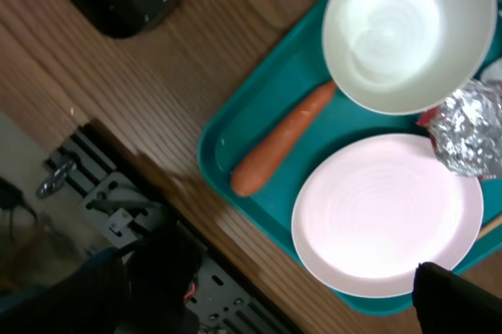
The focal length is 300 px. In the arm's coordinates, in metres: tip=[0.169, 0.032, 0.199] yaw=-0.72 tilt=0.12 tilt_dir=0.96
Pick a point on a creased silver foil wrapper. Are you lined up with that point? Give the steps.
Creased silver foil wrapper: at (486, 124)
Where the gripper would land: (273, 136)
Gap right in the picture ~ 0.168 m
Gap up in the picture ~ 0.019 m
Picture right, in the arm's axes = (cos(yaw), sin(yaw)) = (cos(-0.72), sin(-0.72)) = (0.752, -0.659)
Picture up, in the arm's axes = (-sin(yaw), cos(yaw)) = (0.659, 0.752)
Move = gap right * picture right + gap up * picture up = 0.168 * (0.752, -0.659) + 0.019 * (0.659, 0.752) = (0.139, -0.096) m
Target = tip + move = (0.169, 0.032) + (0.139, -0.096) = (0.308, -0.064) m
Length of the move = sqrt(0.139**2 + (-0.096)**2) = 0.169 m
Lined up (within 0.02 m)? 0.169 >= 0.02, so no
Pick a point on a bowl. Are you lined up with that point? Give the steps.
Bowl: at (405, 46)
Where the gripper would land: (273, 136)
Gap right in the picture ~ 0.112 m
Gap up in the picture ~ 0.077 m
Picture right, in the arm's axes = (cos(yaw), sin(yaw)) = (cos(-0.72), sin(-0.72)) = (0.752, -0.659)
Picture up, in the arm's axes = (-sin(yaw), cos(yaw)) = (0.659, 0.752)
Move = gap right * picture right + gap up * picture up = 0.112 * (0.752, -0.659) + 0.077 * (0.659, 0.752) = (0.135, -0.016) m
Target = tip + move = (0.169, 0.032) + (0.135, -0.016) = (0.304, 0.016) m
Length of the move = sqrt(0.135**2 + (-0.016)**2) = 0.136 m
Lined up (within 0.02 m)? 0.136 >= 0.02, so no
